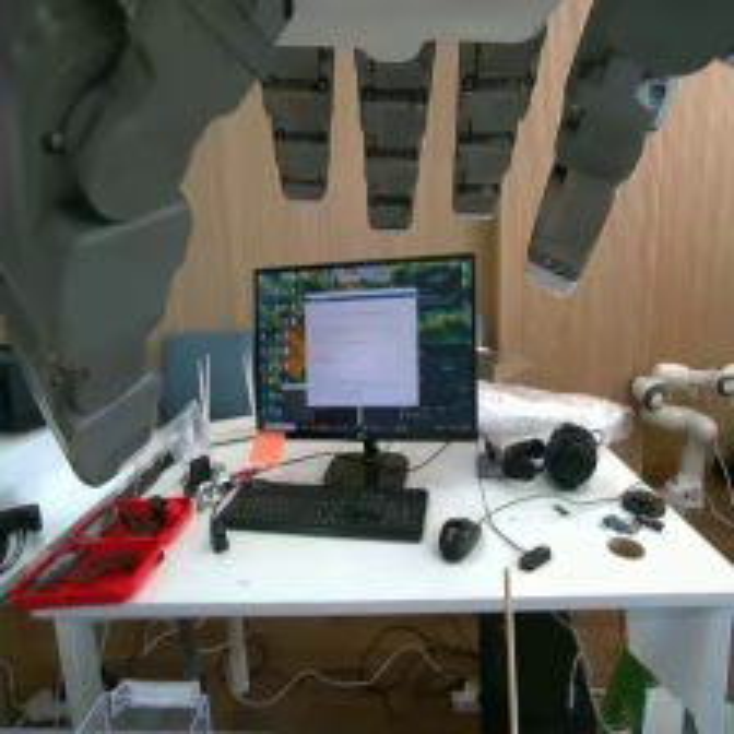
Q: The surface at (588, 460) — depth?
1: 2.03 m
2: 0.97 m
A: 2
Q: Estimate how far from the lens the surface at (499, 293) is.
1: 2.46 m
2: 3.81 m
3: 1.60 m
A: 1
Q: camera to the surface at (165, 404) distance pls
1: 0.58 m
2: 1.23 m
3: 2.64 m
4: 0.27 m
A: 3
Q: Going by depth from the camera, is the surface at (444, 483) the nearer one relative to the surface at (647, 273)?
1: No
2: Yes
A: 2
Q: Could you check which is nearer to the camera, the surface at (588, 489) or the surface at (643, 470)?
1: the surface at (643, 470)
2: the surface at (588, 489)
A: 2
